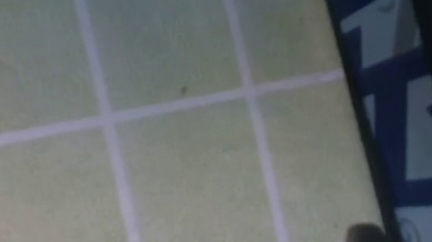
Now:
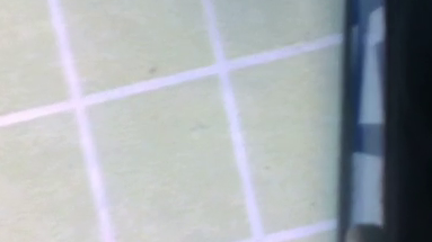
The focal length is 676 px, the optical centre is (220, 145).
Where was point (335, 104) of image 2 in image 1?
[349, 130]
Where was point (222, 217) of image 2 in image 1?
[253, 240]
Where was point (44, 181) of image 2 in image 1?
[68, 203]
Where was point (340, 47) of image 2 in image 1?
[350, 79]
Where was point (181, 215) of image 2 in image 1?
[213, 238]
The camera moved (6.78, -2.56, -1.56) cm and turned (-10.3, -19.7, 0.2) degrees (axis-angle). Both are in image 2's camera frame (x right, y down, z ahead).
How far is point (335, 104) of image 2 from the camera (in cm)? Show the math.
Same point in image 1: (349, 130)
Lens distortion: small
Corrected for the turn = (349, 130) rotated by (10.3, 19.7, -0.2) degrees = (625, -7)
Shift in x = 625 - 335 = 290 px
Pixels from centre = 625 - 220 = 405 px
Depth = (focal length · move right - pixels from centre · move ahead) / shift = (676 · 6.78 - 405 · (-1.56)) / 290 = (4583.28 - (-631.8)) / 290 = 5215.08 / 290 = 18.0 cm
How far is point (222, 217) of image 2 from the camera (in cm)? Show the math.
Same point in image 1: (253, 240)
Lens distortion: small
Corrected for the turn = (253, 240) rotated by (10.3, 19.7, -0.2) degrees = (499, 119)
Shift in x = 499 - 222 = 277 px
Pixels from centre = 499 - 220 = 279 px
Depth = (focal length · move right - pixels from centre · move ahead) / shift = (676 · 6.78 - 279 · (-1.56)) / 277 = (4583.28 - (-435.24)) / 277 = 5018.52 / 277 = 18.1 cm
